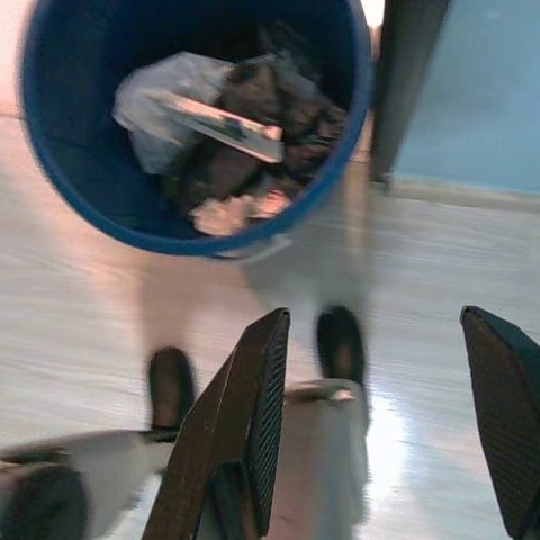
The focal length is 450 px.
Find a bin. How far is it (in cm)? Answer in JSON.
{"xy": [84, 44], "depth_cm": 41.7}
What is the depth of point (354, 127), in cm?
35.7
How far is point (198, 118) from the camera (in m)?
0.45
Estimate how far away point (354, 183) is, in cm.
64.5
